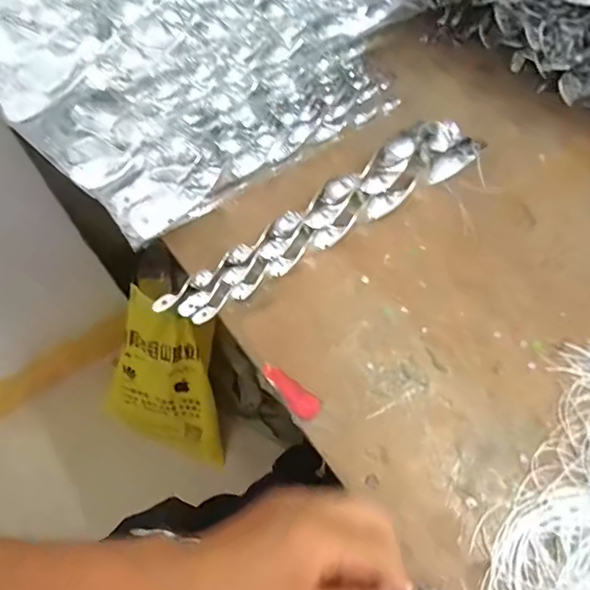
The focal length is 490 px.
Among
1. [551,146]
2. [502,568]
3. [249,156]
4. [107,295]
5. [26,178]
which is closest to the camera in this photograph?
[502,568]

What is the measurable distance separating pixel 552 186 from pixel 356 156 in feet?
0.571

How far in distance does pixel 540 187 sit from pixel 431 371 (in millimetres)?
208

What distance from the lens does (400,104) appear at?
47.0 centimetres

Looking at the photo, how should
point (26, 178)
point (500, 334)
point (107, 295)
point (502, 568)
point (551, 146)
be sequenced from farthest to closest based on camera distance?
point (107, 295) > point (26, 178) > point (551, 146) > point (500, 334) > point (502, 568)

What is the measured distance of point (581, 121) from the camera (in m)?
0.468

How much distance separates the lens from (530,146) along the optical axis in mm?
452

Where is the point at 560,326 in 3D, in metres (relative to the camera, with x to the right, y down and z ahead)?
(0.197, 0.023, 0.364)

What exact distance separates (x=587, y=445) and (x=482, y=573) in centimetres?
10.9

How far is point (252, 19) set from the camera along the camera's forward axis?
355mm

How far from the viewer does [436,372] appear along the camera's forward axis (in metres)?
0.346

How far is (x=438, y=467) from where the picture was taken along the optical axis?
1.032ft

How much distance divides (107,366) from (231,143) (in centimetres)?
87.9

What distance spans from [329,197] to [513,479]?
0.243 meters

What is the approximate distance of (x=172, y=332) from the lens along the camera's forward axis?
0.851 m

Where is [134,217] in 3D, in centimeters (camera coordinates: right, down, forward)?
(-12.3, -5.9, 37.5)

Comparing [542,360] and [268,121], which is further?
[268,121]

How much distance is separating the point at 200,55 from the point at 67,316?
0.802 metres

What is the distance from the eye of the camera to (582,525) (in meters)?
0.294

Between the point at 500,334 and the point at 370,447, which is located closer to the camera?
the point at 370,447

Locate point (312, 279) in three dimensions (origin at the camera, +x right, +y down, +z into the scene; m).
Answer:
(0.014, -0.012, 0.384)

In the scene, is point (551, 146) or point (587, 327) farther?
point (551, 146)

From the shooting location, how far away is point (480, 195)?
0.415 m
